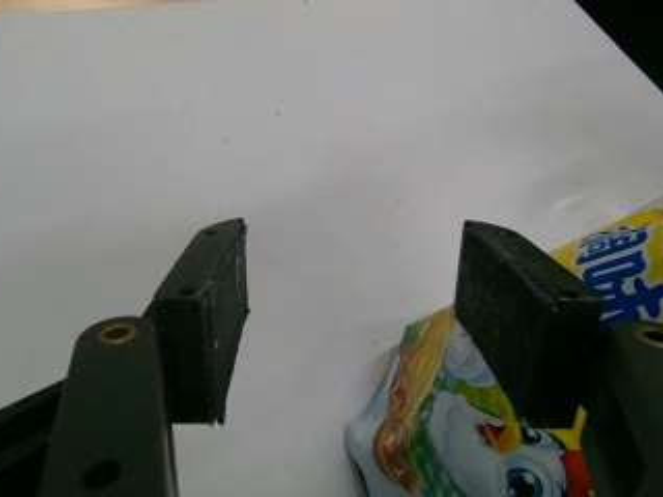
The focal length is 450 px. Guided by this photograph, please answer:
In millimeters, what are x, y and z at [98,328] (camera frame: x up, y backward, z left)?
(-13, -71, 38)

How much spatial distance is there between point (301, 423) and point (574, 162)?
1.104 feet

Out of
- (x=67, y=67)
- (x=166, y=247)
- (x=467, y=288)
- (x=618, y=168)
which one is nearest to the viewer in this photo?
(x=467, y=288)

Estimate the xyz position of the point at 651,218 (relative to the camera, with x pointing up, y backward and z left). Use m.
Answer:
(0.009, -0.144, -0.099)

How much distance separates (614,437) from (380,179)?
0.777ft

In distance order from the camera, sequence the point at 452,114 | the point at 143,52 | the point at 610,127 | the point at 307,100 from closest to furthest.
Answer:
1. the point at 143,52
2. the point at 307,100
3. the point at 452,114
4. the point at 610,127

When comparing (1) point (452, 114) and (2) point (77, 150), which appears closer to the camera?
(2) point (77, 150)

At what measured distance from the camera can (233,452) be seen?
179 millimetres

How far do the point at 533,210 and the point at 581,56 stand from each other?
278 mm

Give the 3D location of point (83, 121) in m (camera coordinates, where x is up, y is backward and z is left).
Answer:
(0.065, -0.223, 0.127)

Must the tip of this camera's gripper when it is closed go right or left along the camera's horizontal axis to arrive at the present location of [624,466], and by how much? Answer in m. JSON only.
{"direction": "right", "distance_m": 0.035}

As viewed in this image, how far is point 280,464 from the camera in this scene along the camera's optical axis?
0.18 metres

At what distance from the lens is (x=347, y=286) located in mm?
241

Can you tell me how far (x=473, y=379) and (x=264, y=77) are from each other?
8.95 inches

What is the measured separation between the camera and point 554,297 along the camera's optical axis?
74 millimetres

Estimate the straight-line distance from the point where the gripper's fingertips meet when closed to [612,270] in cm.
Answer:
8.3

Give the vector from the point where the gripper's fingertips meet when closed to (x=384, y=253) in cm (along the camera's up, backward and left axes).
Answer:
(-0.1, -15.0, -2.6)

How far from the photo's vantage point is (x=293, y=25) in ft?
1.09

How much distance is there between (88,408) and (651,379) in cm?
7.4

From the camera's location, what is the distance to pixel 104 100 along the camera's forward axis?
23.3 centimetres

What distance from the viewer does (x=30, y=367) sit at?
16.3 cm

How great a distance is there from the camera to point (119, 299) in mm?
189

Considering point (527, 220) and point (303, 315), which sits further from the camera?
point (527, 220)

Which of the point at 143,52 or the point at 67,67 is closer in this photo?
the point at 67,67

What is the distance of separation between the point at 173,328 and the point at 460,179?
11.18 inches

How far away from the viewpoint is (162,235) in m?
0.21

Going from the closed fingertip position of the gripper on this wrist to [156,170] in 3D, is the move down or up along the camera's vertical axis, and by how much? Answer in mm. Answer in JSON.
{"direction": "up", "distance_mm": 42}
